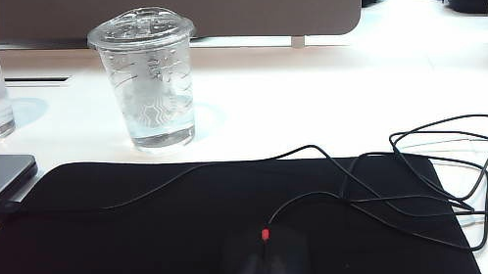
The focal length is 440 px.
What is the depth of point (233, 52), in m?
0.727
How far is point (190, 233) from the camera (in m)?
0.340
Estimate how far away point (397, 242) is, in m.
0.325
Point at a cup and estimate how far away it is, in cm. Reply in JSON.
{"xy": [142, 45], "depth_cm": 39.5}
